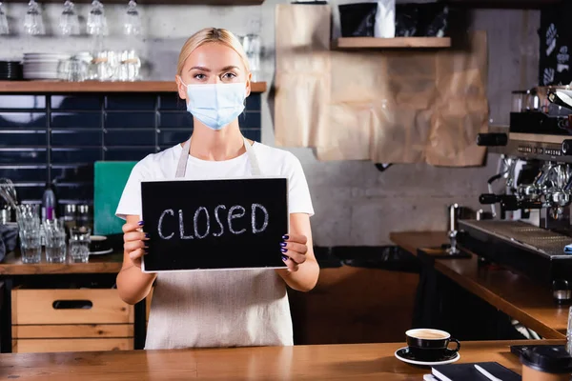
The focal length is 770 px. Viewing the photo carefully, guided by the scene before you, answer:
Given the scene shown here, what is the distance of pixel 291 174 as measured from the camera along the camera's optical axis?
234cm

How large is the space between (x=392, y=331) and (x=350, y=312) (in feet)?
0.77

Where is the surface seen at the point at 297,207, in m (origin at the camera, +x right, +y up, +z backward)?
(0.04, -0.05, -2.29)

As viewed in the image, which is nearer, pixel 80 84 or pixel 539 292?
pixel 539 292

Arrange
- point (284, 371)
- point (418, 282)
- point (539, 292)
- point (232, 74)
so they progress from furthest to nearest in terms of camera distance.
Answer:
point (418, 282) → point (539, 292) → point (232, 74) → point (284, 371)

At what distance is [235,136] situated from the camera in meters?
2.38

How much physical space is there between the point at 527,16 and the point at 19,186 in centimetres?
300

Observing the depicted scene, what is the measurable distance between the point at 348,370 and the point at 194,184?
612mm

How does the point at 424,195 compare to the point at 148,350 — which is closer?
the point at 148,350

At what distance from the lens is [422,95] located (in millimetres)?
4371

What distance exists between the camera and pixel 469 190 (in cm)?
447

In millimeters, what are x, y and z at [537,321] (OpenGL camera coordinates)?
(791, -413, -2434)

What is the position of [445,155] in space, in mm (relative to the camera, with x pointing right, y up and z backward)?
(910, 198, -4402)

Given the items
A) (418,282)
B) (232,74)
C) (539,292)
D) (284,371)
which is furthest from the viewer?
(418,282)

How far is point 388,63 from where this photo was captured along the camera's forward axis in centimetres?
434

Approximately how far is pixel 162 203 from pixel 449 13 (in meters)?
2.85

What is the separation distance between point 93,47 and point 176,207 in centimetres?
244

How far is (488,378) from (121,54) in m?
2.86

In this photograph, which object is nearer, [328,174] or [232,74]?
[232,74]

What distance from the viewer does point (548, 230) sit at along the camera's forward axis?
3.12 meters

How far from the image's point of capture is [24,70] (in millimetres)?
4043

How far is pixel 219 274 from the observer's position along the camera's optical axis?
2.29 meters

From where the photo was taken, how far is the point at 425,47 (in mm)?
4195
